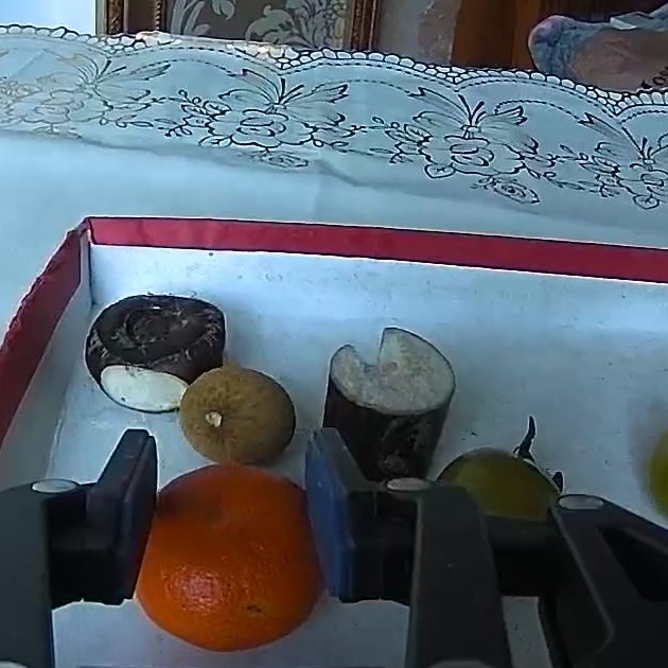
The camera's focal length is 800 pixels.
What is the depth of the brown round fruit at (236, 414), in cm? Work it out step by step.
Physical size ≈ 3.1 cm
Edge pixels: (178, 412), (296, 418)
Size in the image = sqrt((296 - 178)^2 + (418 - 412)^2) = 118 px
Distance from the camera = focal length * physical size / size in the image = 800 * 3.1 / 118 = 21.0 cm
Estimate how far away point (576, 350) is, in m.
0.267
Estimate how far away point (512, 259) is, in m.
0.274
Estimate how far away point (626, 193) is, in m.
0.406
